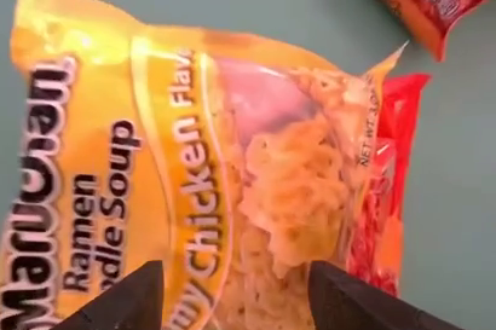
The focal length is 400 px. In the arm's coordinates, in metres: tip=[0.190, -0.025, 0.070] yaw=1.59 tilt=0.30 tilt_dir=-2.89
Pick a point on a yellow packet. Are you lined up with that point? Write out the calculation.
Yellow packet: at (186, 206)
Where the gripper would land: (249, 283)
Offset right in the image ≈ -0.018 m
Offset up in the image ≈ 0.021 m
Image right, in the arm's axes = (cos(yaw), sin(yaw)) = (cos(1.59), sin(1.59)) = (-0.019, 1.000)
Image up, in the arm's axes = (-sin(yaw), cos(yaw)) = (-1.000, -0.019)
Move = offset right × image right + offset up × image up = -0.018 × (-0.019, 1.000) + 0.021 × (-1.000, -0.019) = (-0.021, -0.018) m
New position = tip + move = (0.190, -0.025) + (-0.021, -0.018) = (0.169, -0.043) m
Distance to move = √((-0.021)² + (-0.018)²) = 0.028 m
Lined up (within 0.02 m)? 0.028 ≥ 0.02, so no
